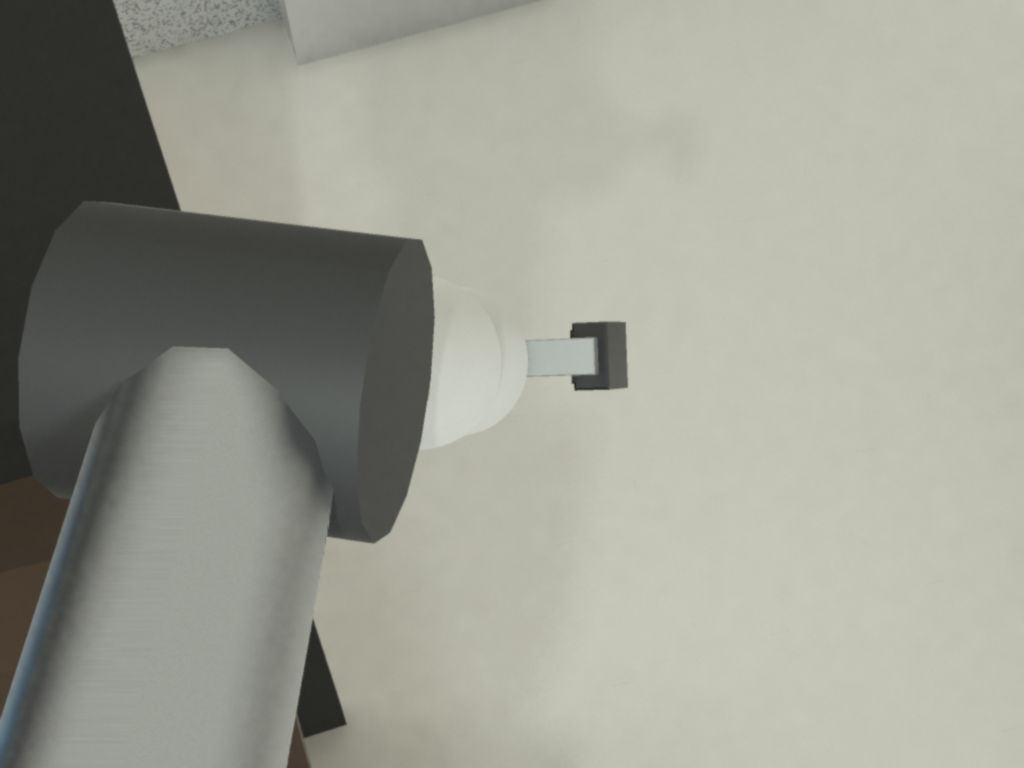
3D distance between the spot at pixel 216,2 and the spot at pixel 624,18 - 0.51 meters
the spot at pixel 28,666 vs the spot at pixel 429,443 closest - The spot at pixel 28,666
further back: the spot at pixel 567,298 or the spot at pixel 62,167 - The spot at pixel 567,298
depth reading for the spot at pixel 216,2 - 2.24 meters
the spot at pixel 624,18 camera range - 2.26 meters
